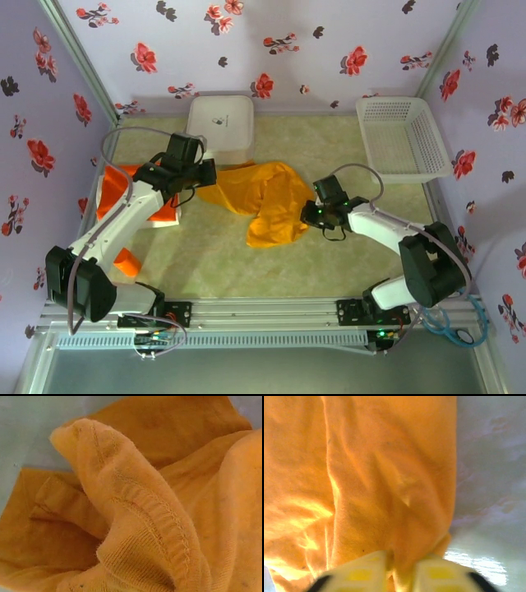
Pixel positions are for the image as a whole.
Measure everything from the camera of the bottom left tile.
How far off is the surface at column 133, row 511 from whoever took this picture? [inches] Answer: 4.3 inches.
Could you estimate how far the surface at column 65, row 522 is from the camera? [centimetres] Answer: 26.5 centimetres.
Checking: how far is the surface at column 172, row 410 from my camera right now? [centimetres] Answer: 30.3 centimetres.
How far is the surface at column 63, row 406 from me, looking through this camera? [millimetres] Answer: 296 millimetres.
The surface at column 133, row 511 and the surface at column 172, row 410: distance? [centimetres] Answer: 21.3 centimetres.
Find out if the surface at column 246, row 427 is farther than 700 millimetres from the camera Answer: No.
